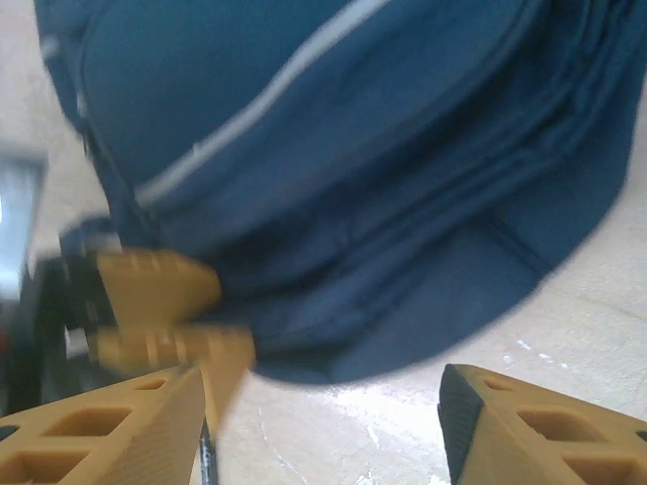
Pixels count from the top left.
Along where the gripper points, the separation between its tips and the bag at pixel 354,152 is 10.5cm.
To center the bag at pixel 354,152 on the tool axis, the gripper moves 1.3cm right and 2.8cm up.
